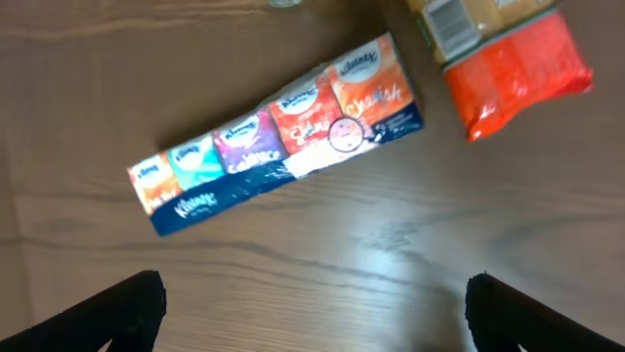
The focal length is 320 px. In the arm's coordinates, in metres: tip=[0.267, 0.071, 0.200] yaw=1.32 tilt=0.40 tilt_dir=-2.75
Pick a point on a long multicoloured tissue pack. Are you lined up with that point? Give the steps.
Long multicoloured tissue pack: at (278, 138)
Where the gripper would land: (369, 182)
Error right in the picture ≈ -0.068 m
Error up in the picture ≈ 0.041 m
Picture right, in the arm's axes = (cos(yaw), sin(yaw)) = (cos(1.32), sin(1.32)) = (0.248, 0.969)
Picture up, in the arm's axes = (-sin(yaw), cos(yaw)) = (-0.969, 0.248)
Move = error right * picture right + error up * picture up = -0.068 * (0.248, 0.969) + 0.041 * (-0.969, 0.248) = (-0.057, -0.056) m
Target = tip + move = (0.267, 0.071) + (-0.057, -0.056) = (0.210, 0.015) m
Length of the move = sqrt((-0.057)^2 + (-0.056)^2) = 0.080 m
Lined up (within 0.02 m)? 0.080 >= 0.02, so no
